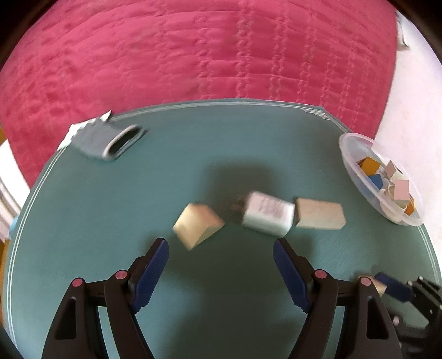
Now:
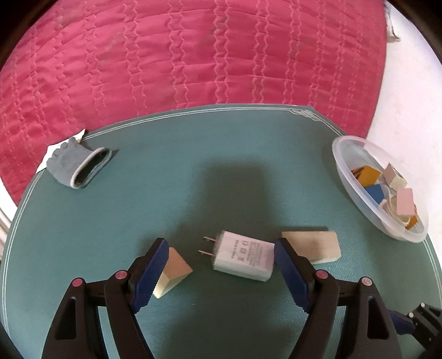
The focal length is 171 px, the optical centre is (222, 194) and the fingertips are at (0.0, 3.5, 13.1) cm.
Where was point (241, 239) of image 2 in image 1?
[267, 197]
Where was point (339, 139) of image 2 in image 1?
[345, 134]
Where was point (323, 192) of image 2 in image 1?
[330, 177]
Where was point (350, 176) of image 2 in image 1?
[354, 165]
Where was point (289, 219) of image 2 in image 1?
[300, 195]
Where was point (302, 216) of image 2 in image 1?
[310, 195]
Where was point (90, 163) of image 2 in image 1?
[123, 138]
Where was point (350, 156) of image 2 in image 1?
[355, 150]
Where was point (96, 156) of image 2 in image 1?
[129, 133]
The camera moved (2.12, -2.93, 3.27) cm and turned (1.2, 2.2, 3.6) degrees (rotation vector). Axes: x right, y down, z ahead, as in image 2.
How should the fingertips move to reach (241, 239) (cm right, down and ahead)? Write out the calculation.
In image 1: (267, 197)
Lens distortion: small
Corrected for the turn = (267, 197) rotated by (-1.2, -2.2, -3.6) degrees = (260, 198)
Parallax in y = 198 - 239 = -41 px
Pixels from centre = 198 - 194 = 4 px
Depth = (focal length * move down - pixels from centre * move ahead) / parallax = (171 * (-2.93) - 4 * 3.27) / (-41) = (-501.03 - 13.08) / (-41) = -514.11 / (-41) = 12.5 cm
Right of the camera ≈ 1.5 cm
Down from the camera ≈ 3.4 cm
Offset = (right, down, depth) - fingertips = (1.5, 3.4, 12.5) - (0.0, 3.5, 13.1) = (1.5, -0.1, -0.6) cm
Between the fingers? yes
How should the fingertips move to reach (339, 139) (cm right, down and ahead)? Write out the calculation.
In image 1: (345, 134)
Lens distortion: too large to triangulate
Depth ≈ 22.3 cm
Right of the camera ≈ 19.5 cm
Down from the camera ≈ -9.2 cm
Offset = (right, down, depth) - fingertips = (19.5, -9.2, 22.3) - (0.0, 3.5, 13.1) = (19.5, -12.7, 9.2) cm
Between the fingers? no
